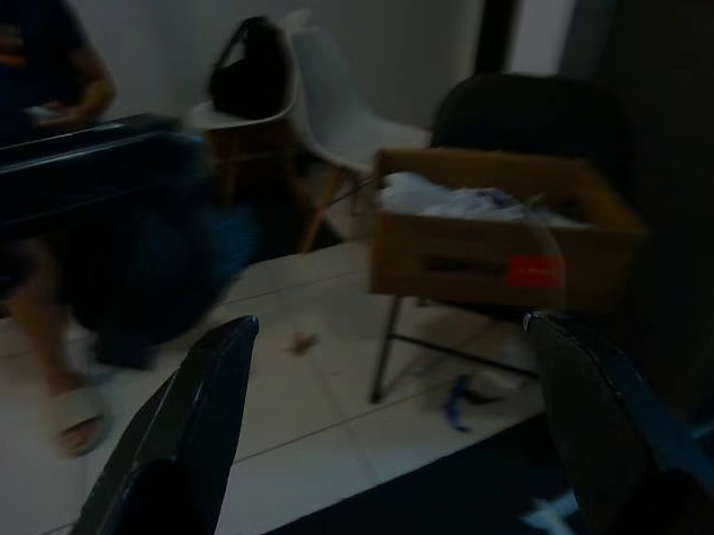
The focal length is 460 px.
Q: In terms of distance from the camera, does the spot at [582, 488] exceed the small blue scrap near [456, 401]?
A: Nope
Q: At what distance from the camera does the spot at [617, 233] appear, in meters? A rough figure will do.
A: 0.76 m
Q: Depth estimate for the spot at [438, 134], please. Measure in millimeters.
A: 1018 mm
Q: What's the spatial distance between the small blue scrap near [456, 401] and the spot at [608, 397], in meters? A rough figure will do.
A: 1.06 m
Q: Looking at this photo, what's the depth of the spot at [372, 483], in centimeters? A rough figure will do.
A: 92 cm
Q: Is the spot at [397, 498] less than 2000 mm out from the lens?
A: Yep
